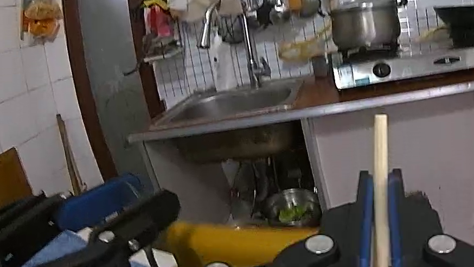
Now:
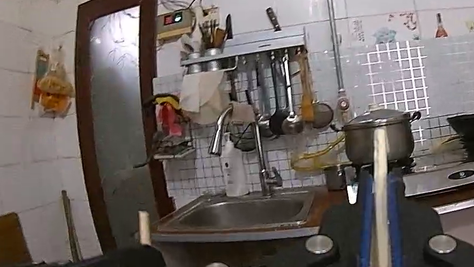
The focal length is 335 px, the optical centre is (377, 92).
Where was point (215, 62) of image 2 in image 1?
out of view
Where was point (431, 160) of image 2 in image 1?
[418, 47]
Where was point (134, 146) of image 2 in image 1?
[124, 56]
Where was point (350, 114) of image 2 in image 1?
[337, 1]
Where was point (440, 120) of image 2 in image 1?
[427, 10]
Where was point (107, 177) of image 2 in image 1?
[99, 91]
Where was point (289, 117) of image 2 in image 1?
[276, 6]
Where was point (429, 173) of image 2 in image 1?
[414, 58]
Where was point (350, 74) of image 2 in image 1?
out of view
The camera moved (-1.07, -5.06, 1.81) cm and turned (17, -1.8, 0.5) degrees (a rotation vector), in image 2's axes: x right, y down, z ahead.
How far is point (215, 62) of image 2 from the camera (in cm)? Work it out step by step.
In image 1: out of view, so can't triangulate
Estimated depth ≈ 134.9 cm
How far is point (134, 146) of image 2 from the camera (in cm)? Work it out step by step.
In image 1: (124, 56)
Lens distortion: too large to triangulate
Estimated depth ≈ 138.0 cm
